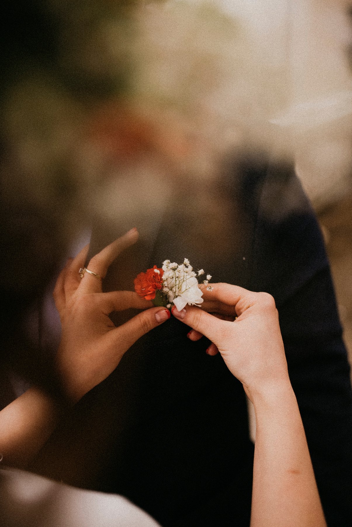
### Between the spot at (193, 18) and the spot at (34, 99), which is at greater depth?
I think the spot at (193, 18).

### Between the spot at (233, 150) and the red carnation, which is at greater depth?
I think the spot at (233, 150).

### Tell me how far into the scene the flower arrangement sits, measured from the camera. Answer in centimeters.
Its depth is about 30.2 centimeters.

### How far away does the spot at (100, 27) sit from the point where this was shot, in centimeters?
26.7 centimeters.

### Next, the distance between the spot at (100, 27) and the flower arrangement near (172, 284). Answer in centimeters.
21.7 centimeters

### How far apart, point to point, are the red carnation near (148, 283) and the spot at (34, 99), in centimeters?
Around 17.1 centimeters, point to point.

